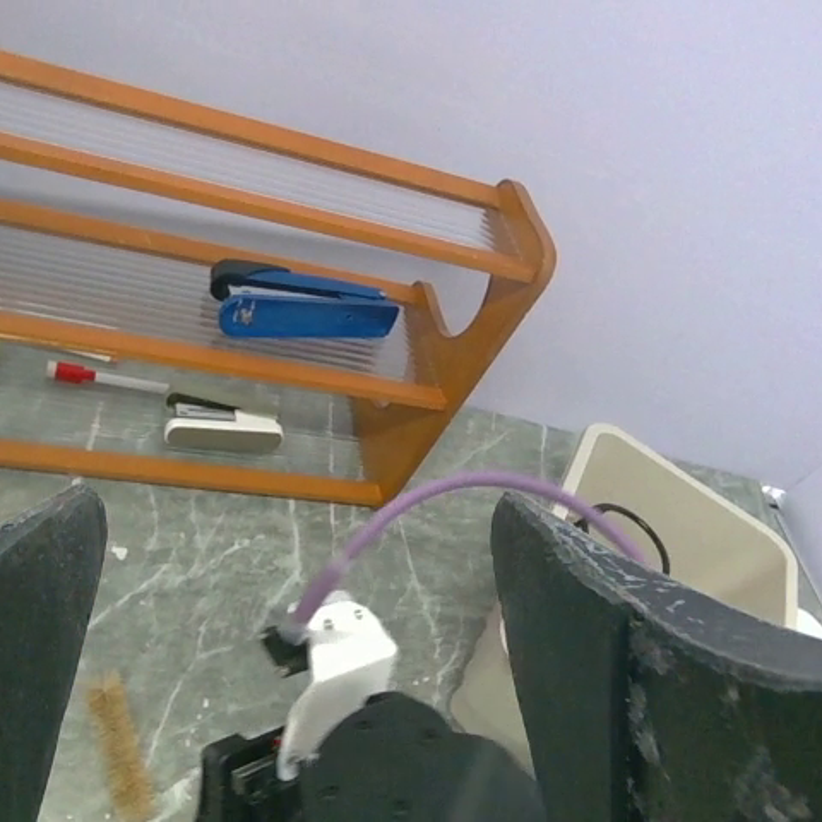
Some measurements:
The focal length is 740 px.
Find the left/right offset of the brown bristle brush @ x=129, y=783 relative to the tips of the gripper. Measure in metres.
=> 0.123 m to the left.
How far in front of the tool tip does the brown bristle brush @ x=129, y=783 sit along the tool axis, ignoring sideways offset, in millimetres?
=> Around 34 mm forward.
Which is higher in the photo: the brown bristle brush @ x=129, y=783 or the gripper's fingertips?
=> In the photo, the gripper's fingertips appear higher than the brown bristle brush @ x=129, y=783.
